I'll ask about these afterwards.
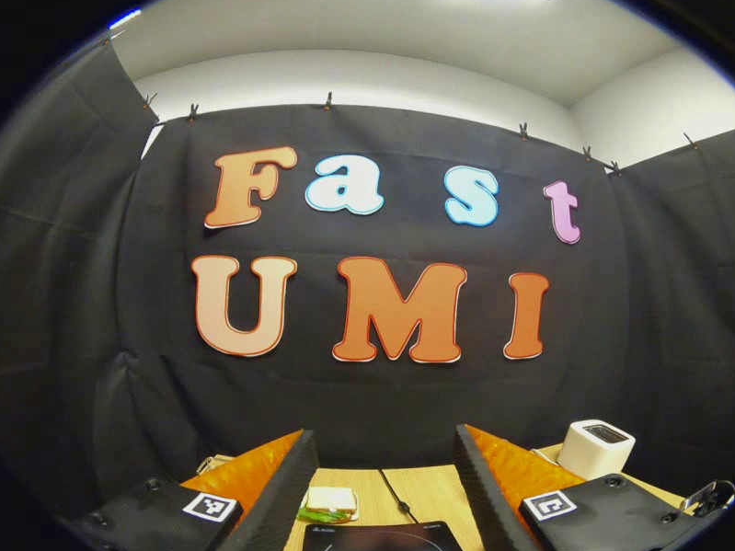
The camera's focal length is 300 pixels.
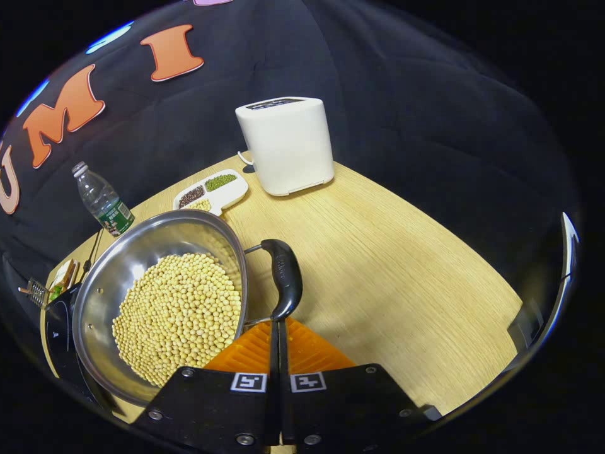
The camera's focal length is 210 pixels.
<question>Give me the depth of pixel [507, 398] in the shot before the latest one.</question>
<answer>0.768 m</answer>
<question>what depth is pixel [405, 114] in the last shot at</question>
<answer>0.455 m</answer>
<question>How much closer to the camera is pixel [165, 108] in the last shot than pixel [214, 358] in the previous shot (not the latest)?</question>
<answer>0.340 m</answer>
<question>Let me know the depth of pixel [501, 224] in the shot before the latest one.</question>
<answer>0.852 m</answer>
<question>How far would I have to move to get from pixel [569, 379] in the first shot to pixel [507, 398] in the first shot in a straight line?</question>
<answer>0.302 m</answer>
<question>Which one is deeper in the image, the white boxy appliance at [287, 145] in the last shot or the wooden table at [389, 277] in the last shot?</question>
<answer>the white boxy appliance</answer>
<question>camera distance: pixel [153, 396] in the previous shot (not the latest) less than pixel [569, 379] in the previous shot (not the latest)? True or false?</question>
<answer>true</answer>
